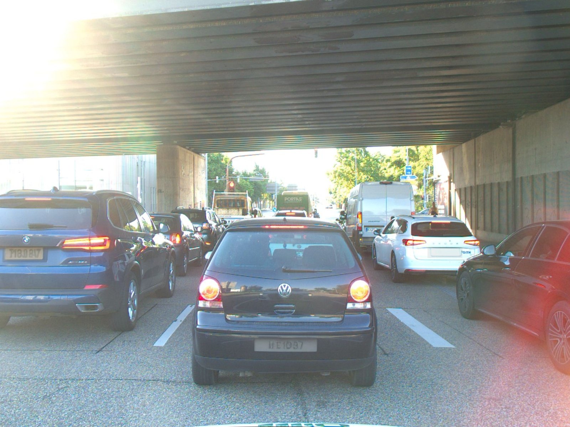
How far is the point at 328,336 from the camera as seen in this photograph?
15.1 feet

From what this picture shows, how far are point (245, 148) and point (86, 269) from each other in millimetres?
29510

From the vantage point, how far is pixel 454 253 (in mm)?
12155

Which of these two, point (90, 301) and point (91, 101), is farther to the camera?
point (91, 101)

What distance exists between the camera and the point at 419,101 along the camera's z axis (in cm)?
2020

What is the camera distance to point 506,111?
23.1m

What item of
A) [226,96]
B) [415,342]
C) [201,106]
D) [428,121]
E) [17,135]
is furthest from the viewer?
[17,135]

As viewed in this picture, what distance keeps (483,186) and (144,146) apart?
18763mm

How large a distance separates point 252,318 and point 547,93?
17555 millimetres

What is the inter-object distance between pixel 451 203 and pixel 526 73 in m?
16.7

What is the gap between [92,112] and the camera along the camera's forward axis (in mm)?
21426

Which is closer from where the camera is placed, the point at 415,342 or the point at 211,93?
the point at 415,342

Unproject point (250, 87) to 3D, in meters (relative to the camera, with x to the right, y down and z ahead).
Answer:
(-1.07, -3.71, 17.74)

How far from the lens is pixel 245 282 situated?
15.3 ft

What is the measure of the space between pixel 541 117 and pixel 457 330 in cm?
1417

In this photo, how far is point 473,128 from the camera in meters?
27.9

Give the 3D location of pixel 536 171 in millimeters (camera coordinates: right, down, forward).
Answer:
(8681, -1373, 20019)

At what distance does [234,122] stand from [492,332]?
18590mm

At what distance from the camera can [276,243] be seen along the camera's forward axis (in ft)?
15.8

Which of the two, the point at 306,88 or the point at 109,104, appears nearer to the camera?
the point at 306,88

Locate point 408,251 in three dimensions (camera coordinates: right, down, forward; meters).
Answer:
(2.63, 0.78, 12.29)

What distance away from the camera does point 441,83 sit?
57.7ft

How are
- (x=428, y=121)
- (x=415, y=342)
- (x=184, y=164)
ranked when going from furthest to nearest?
(x=184, y=164) → (x=428, y=121) → (x=415, y=342)
